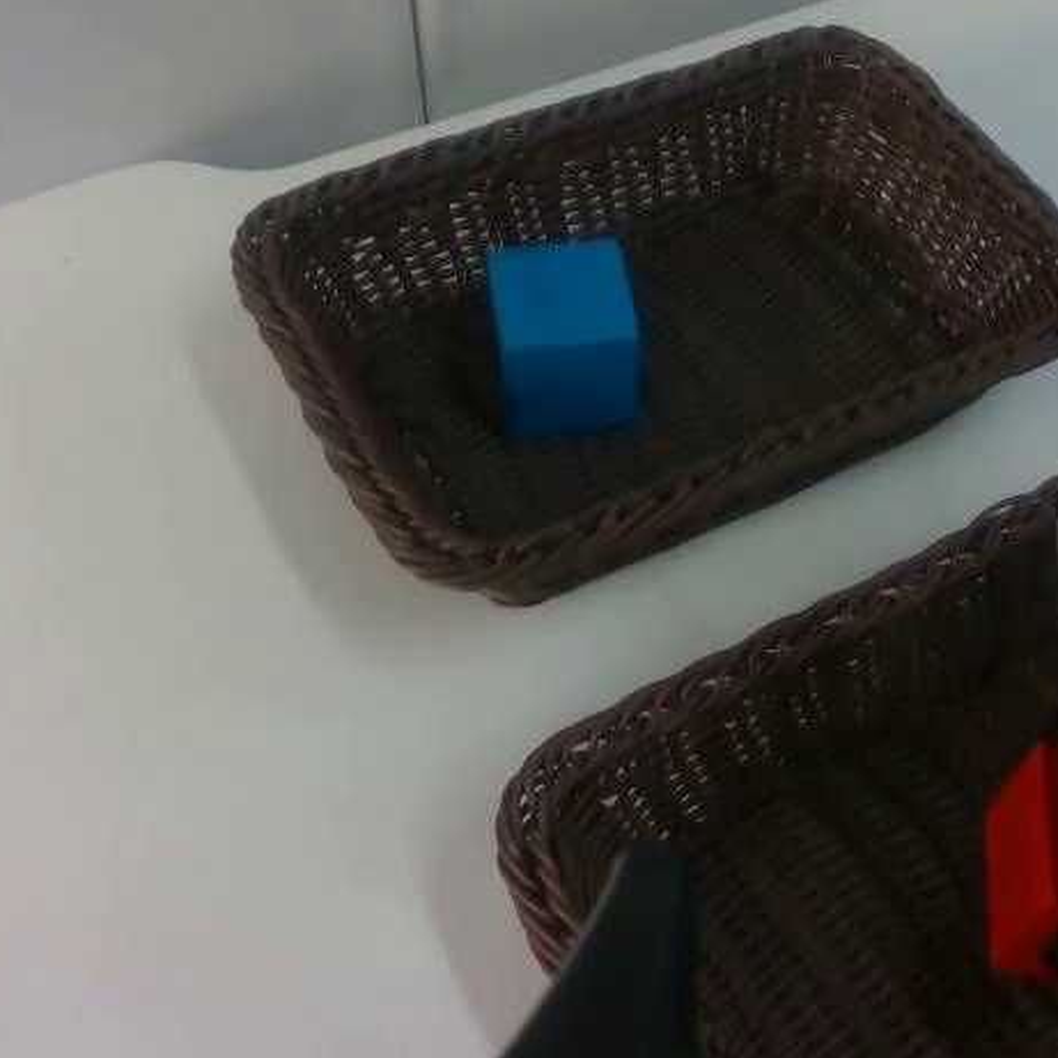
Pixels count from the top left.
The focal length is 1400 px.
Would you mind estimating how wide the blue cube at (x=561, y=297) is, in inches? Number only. 1.9
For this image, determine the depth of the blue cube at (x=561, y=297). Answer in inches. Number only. 19.9
